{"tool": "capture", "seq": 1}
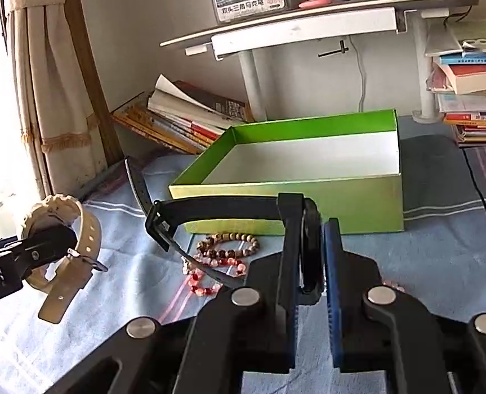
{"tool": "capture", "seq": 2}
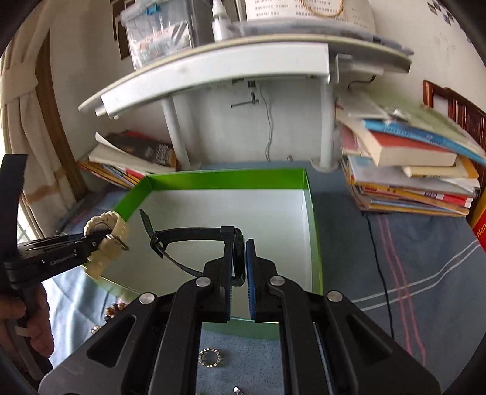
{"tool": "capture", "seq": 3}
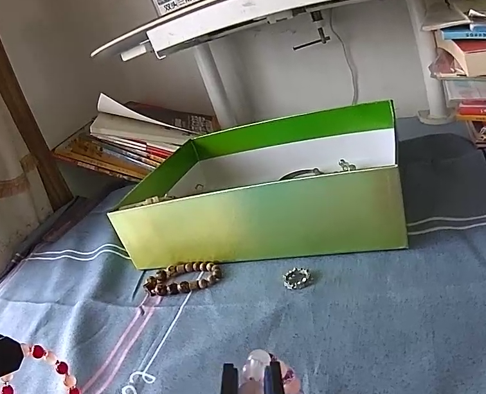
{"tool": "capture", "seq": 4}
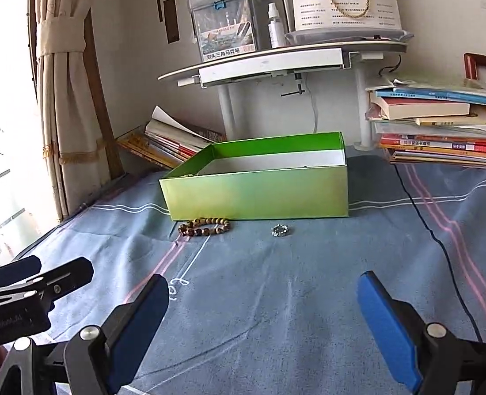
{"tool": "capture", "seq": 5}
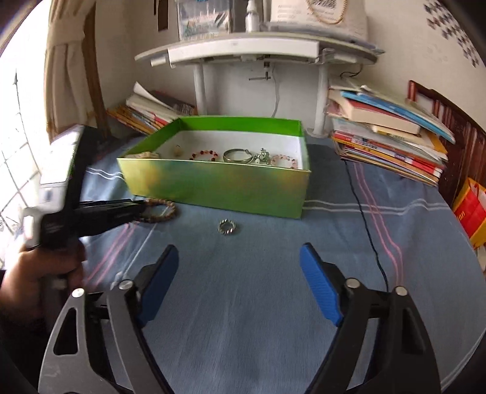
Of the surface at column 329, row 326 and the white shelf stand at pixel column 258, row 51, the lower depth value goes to the surface at column 329, row 326.
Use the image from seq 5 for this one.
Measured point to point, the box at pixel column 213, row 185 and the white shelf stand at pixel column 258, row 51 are 212 millimetres apart.
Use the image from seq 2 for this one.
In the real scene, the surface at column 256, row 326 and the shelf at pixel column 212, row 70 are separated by 203 millimetres, point to point.
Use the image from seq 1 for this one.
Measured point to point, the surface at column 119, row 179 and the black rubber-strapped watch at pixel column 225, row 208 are 610 millimetres apart.
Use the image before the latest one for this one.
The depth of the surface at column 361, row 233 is 306 millimetres.
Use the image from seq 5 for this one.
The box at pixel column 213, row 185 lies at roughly 231 millimetres from the camera.
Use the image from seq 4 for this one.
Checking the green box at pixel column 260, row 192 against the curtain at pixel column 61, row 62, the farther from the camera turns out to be the curtain.
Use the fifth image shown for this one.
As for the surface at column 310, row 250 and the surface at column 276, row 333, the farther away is the surface at column 276, row 333.
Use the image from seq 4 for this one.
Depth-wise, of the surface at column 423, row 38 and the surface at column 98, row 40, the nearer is the surface at column 423, row 38.
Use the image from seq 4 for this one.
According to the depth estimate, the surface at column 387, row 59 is 521 millimetres from the camera.
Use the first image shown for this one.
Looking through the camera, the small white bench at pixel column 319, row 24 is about 377 millimetres away.
